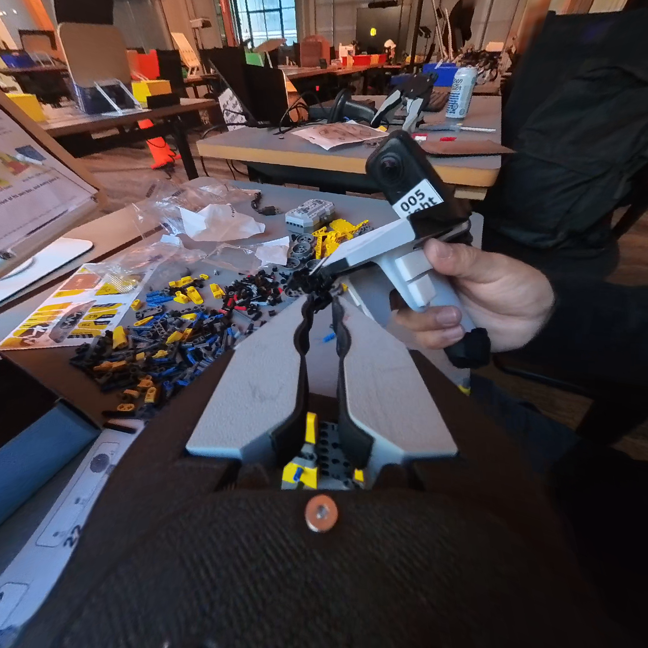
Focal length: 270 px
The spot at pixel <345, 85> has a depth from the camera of 3.783 meters.
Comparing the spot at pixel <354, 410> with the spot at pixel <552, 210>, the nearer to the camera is the spot at pixel <354, 410>.
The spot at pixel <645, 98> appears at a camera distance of 0.679 meters.
